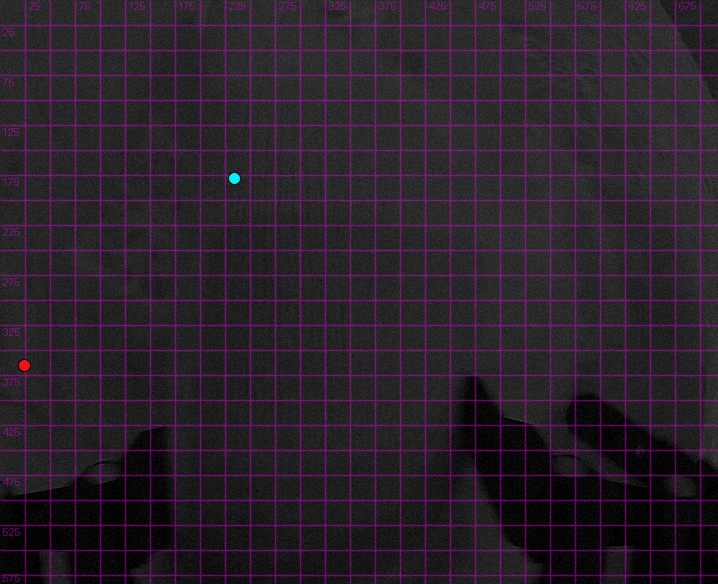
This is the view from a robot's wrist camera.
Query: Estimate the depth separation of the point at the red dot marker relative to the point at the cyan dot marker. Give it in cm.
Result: 2.3
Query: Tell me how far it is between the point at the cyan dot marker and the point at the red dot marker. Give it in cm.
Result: 11.4
